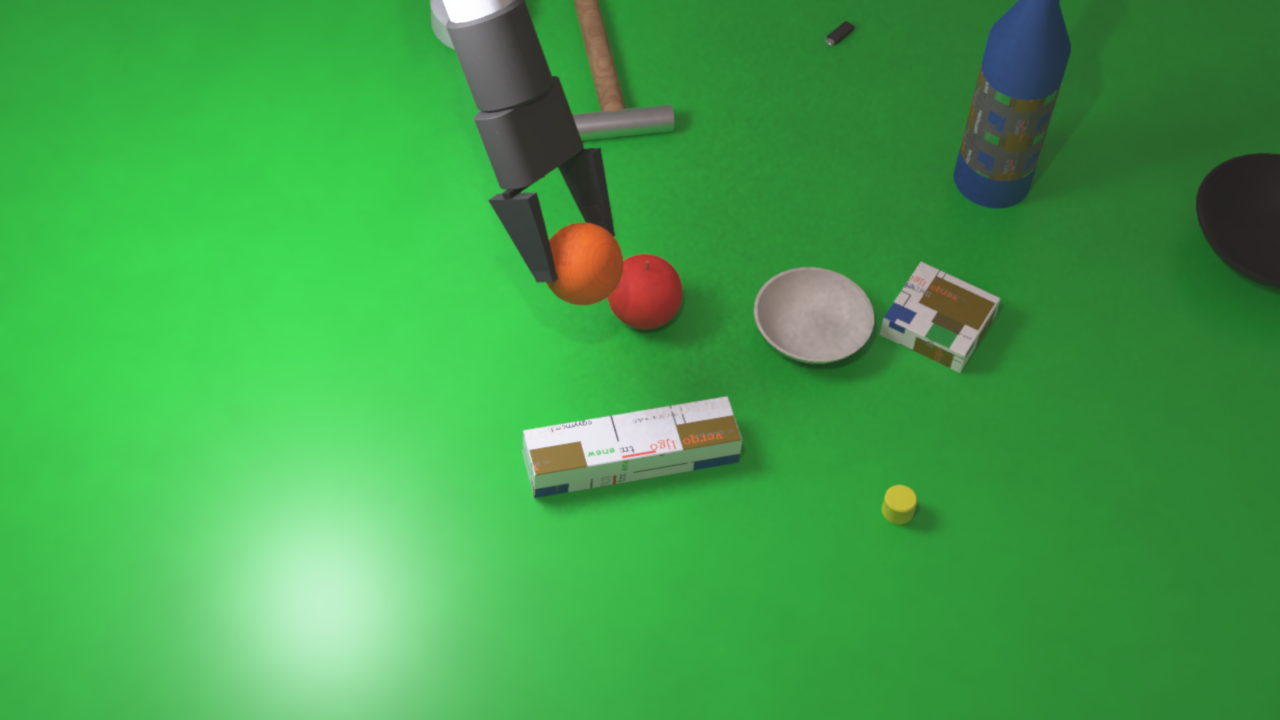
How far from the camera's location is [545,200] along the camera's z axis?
6.655 ft

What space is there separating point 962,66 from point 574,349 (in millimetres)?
548

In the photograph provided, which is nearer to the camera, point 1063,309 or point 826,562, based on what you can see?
point 826,562

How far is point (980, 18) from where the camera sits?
2.21 meters

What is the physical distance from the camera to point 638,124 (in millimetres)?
2068

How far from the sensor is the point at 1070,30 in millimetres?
2211

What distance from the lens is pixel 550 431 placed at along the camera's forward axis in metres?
1.82

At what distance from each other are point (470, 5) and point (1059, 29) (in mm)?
558

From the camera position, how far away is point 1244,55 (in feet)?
7.23

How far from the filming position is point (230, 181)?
79.59 inches

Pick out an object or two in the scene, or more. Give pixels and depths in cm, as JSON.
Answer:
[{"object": "bowl", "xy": [813, 315], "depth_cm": 195.5}, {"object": "cylinder", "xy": [899, 504], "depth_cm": 181.0}]

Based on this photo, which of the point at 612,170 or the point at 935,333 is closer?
the point at 935,333

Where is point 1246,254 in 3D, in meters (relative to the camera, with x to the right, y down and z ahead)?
(0.583, -0.101, 2.029)

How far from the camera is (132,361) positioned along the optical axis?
1.89m

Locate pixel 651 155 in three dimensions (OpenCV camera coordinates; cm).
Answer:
(1.1, -20.1, 207.2)

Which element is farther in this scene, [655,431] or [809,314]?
[809,314]

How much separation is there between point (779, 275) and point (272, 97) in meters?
0.54

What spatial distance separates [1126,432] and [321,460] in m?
0.72
